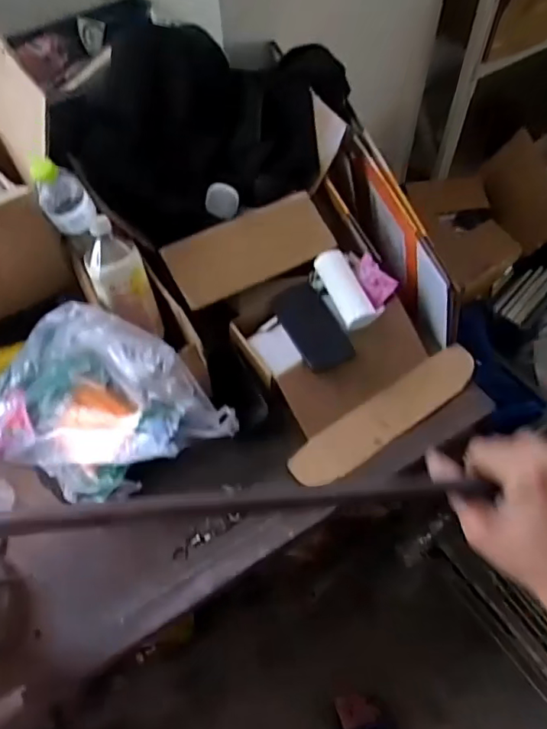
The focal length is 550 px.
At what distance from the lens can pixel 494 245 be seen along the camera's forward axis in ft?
5.379

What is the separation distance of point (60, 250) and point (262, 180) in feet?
1.178

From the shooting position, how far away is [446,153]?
186.1cm

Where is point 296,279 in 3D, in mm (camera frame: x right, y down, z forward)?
(38, -141, 911)

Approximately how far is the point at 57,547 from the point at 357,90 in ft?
5.268

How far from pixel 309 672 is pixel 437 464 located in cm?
106.7

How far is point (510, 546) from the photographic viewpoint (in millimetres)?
377

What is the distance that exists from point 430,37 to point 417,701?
1801 millimetres

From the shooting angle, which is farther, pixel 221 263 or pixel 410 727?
pixel 410 727

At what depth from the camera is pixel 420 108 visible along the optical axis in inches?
71.70

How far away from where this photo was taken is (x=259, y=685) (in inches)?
49.81

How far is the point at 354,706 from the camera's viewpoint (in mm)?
1247

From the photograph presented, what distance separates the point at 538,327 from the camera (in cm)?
178.0

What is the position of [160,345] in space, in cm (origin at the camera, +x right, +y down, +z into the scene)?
(-15.4, -2.7, 75.3)

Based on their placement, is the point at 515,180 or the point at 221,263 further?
the point at 515,180

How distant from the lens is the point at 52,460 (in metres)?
0.805

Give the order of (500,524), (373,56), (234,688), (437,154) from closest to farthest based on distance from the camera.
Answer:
(500,524), (234,688), (373,56), (437,154)

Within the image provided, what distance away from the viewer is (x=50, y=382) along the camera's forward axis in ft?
2.725

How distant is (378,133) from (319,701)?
1679 mm

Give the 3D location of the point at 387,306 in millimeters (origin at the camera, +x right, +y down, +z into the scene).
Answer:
(188, -96, 907)

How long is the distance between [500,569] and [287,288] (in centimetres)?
60.5

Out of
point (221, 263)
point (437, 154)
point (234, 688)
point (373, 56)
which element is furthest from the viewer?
point (437, 154)

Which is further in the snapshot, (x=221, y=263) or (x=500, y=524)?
(x=221, y=263)
